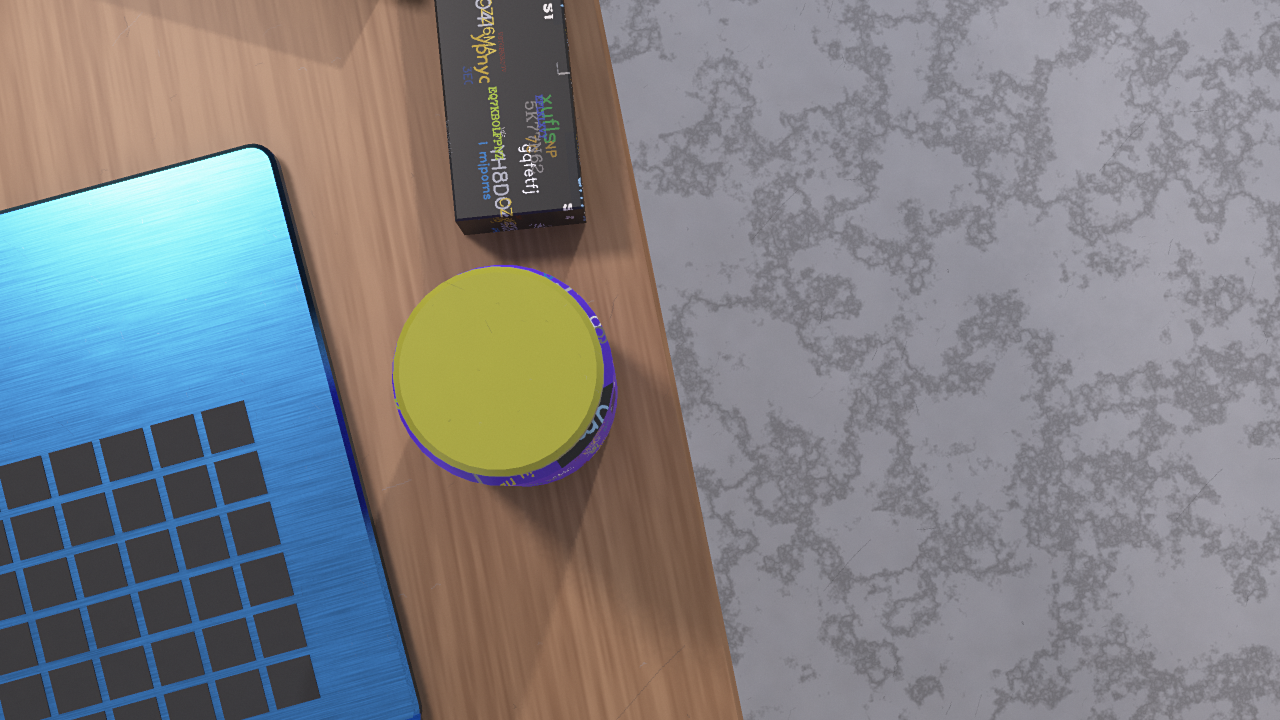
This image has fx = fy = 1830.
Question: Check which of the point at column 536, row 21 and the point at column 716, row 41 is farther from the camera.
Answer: Of the point at column 536, row 21 and the point at column 716, row 41, the more remote from the camera is the point at column 716, row 41.

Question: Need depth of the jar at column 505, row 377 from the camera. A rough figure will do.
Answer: Looking through the camera, the jar at column 505, row 377 is about 543mm away.

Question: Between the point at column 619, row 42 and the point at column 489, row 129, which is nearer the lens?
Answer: For the point at column 489, row 129 versus the point at column 619, row 42, closer to the camera is the point at column 489, row 129.

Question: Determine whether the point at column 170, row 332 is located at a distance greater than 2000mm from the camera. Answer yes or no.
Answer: no

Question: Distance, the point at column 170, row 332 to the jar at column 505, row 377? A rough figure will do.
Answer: The segment joining the point at column 170, row 332 and the jar at column 505, row 377 has a length of 182mm.

